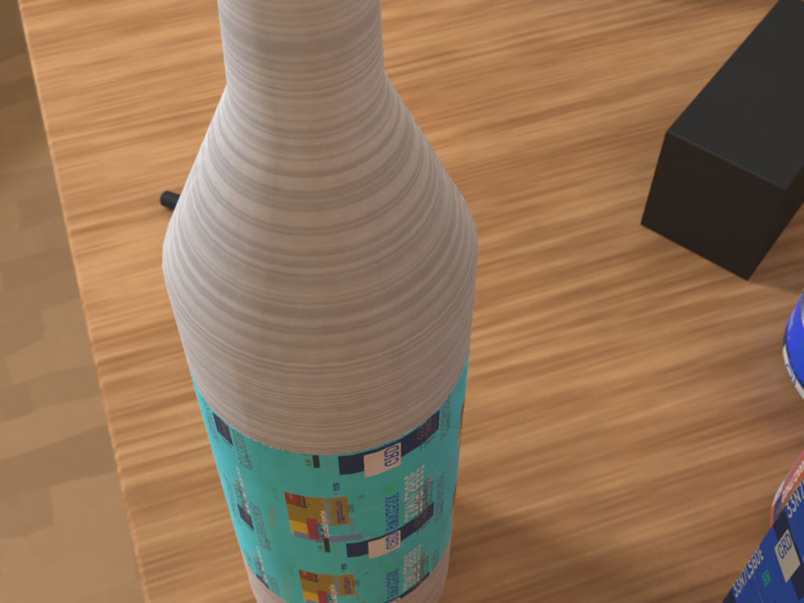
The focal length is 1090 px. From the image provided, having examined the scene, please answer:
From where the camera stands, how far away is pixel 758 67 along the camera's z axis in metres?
0.482

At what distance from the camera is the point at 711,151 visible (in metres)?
0.452

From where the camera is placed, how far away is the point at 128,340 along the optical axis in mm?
470

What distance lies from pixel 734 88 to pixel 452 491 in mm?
241

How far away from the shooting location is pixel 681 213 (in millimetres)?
487

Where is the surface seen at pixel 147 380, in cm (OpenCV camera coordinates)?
(-10.7, 3.3, 45.8)

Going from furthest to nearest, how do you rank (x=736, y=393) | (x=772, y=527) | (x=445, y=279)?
(x=736, y=393) > (x=772, y=527) > (x=445, y=279)

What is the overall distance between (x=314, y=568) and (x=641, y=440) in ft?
0.559

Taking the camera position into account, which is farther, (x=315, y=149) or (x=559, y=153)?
(x=559, y=153)

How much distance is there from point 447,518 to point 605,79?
0.991 feet

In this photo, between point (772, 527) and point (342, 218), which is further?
point (772, 527)

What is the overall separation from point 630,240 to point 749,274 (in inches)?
2.17

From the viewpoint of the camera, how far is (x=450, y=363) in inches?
10.47

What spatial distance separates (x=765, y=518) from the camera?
0.421m

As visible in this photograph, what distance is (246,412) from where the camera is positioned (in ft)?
0.855

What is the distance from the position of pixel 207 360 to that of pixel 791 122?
311 mm

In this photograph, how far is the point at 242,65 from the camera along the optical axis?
0.202 meters

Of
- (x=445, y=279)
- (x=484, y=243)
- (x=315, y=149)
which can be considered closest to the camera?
(x=315, y=149)

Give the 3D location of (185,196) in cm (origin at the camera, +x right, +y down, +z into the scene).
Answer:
(-4.9, -2.4, 24.4)

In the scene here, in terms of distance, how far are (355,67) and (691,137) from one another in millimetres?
287

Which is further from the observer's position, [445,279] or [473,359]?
[473,359]

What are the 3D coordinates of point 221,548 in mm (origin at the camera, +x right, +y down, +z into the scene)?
(-69, 94, 413)

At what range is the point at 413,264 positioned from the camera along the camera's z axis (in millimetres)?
235
